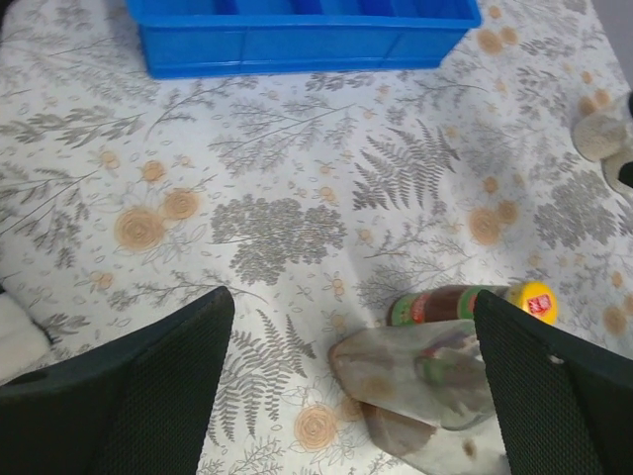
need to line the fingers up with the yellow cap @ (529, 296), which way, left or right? Right, as far as I can tell.
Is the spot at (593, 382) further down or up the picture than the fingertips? In the picture, the spot at (593, 382) appears further down.
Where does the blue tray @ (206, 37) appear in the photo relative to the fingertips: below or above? In the photo, the blue tray @ (206, 37) is above the fingertips.
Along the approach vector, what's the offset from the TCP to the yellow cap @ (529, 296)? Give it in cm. 6.5 centimetres ahead.
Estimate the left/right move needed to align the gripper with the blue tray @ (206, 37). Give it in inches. For the blue tray @ (206, 37): 5.3 inches to the left.
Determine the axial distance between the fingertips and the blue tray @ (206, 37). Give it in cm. That'd be 29.3 centimetres.
